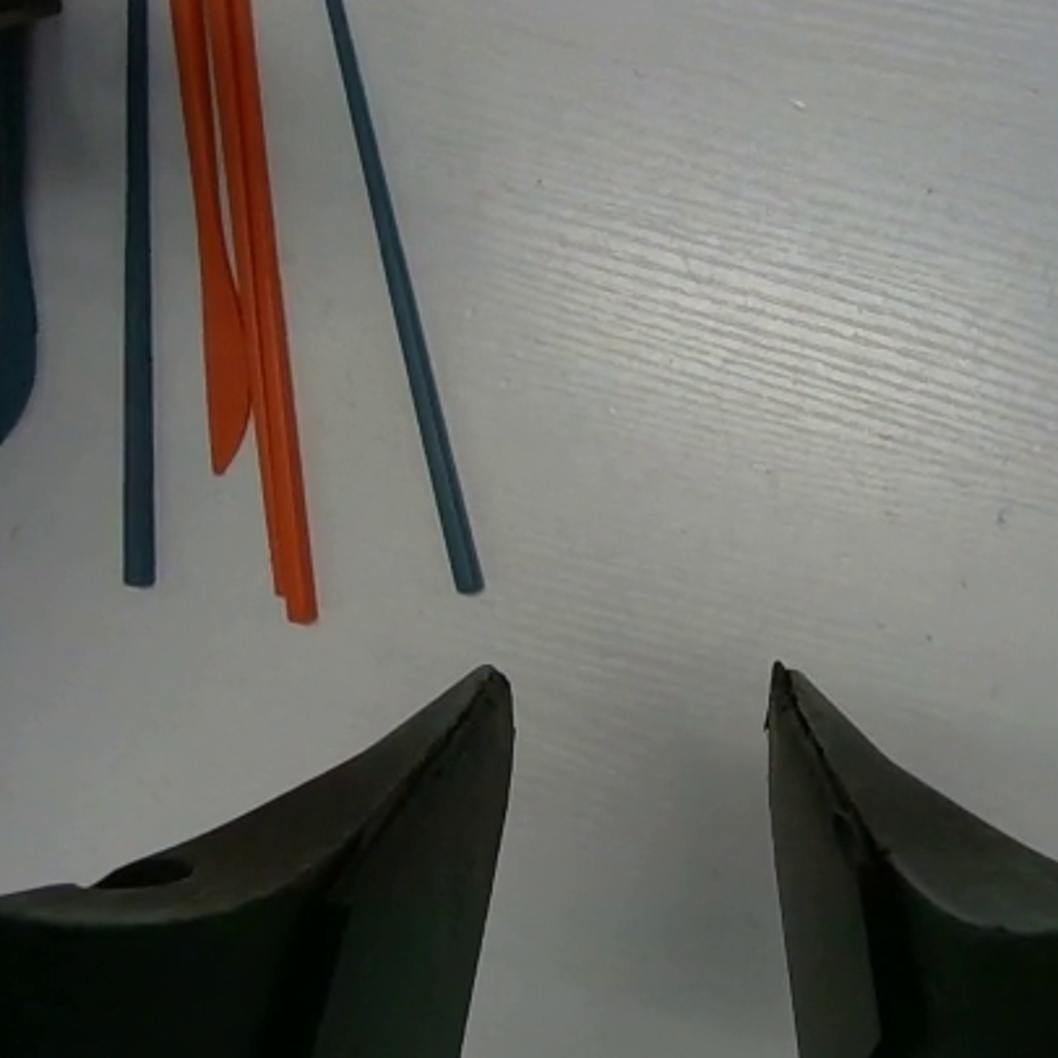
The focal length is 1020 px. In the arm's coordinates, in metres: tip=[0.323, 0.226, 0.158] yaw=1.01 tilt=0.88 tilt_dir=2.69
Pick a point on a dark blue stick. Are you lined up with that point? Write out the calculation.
Dark blue stick: at (428, 407)
Going straight down, the gripper lands at: (722, 632)
Offset right in the picture: about -0.085 m
Offset up in the picture: about 0.064 m
Picture right, in the arm's axes = (cos(yaw), sin(yaw)) = (cos(1.01), sin(1.01)) = (0.532, 0.847)
Picture up, in the arm's axes = (-sin(yaw), cos(yaw)) = (-0.847, 0.532)
Move = offset right * picture right + offset up * picture up = -0.085 * (0.532, 0.847) + 0.064 * (-0.847, 0.532) = (-0.099, -0.038) m
Goal = tip + move = (0.323, 0.226) + (-0.099, -0.038) = (0.224, 0.188) m
Distance to move = sqrt((-0.099)^2 + (-0.038)^2) = 0.106 m
Lined up (within 0.02 m)? 0.106 >= 0.02, so no
